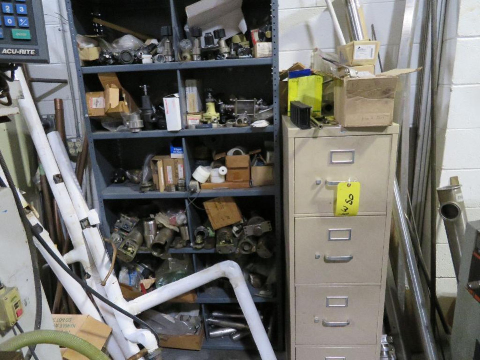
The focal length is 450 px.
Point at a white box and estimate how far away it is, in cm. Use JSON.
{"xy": [173, 112], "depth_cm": 195.1}
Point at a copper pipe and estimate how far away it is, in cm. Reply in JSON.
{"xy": [47, 204], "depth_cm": 222.8}
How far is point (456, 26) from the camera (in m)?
1.834
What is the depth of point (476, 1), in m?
1.786
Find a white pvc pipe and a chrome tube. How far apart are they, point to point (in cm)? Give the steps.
White pvc pipe: at (51, 173), depth ≈ 197.4 cm
Chrome tube: at (453, 220), depth ≈ 182.2 cm
Offset in the image plane ≈ 170.3 cm
Depth offset = 197.4 − 182.2 = 15.2 cm
Total distance = √(offset in the image plane² + depth offset²) = √(170.3² + 15.2²) = 171.0 cm
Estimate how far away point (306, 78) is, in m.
1.775
